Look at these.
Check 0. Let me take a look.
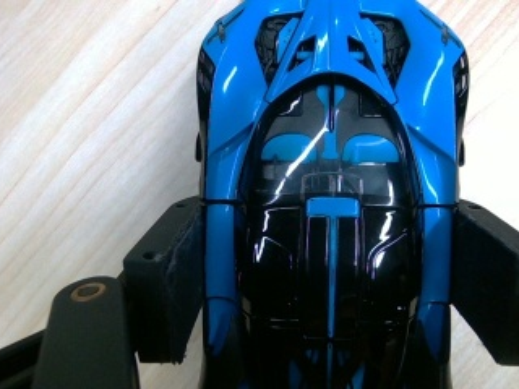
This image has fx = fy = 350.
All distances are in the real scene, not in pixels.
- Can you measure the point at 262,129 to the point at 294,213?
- That's roughly 0.02m.
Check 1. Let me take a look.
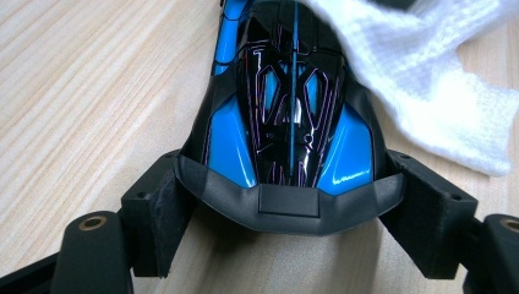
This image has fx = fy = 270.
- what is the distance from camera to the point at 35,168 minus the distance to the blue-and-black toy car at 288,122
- The point at 35,168 is farther by 0.04m.
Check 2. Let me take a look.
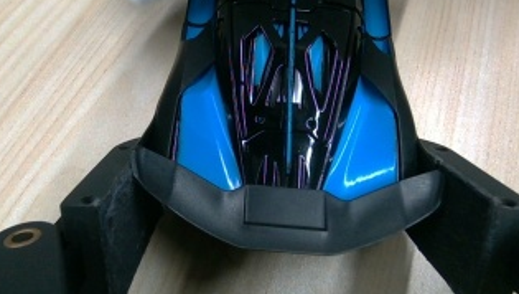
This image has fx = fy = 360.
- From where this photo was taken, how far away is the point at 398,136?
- Its depth is about 0.08m.
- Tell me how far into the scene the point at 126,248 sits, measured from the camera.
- Maybe 0.07m.
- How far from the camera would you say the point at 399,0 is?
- It's 0.14m away.
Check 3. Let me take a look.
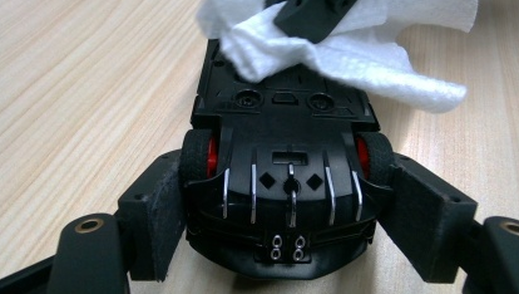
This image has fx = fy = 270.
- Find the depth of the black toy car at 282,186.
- Depth: 0.07m.
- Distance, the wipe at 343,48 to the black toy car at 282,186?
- 0.08m or so.
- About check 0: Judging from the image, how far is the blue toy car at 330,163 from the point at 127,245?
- Estimated: 0.08m.
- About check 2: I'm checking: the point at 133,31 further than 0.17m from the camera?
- No
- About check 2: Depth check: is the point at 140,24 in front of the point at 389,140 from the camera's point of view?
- No
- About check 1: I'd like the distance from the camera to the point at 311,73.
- Around 0.08m.
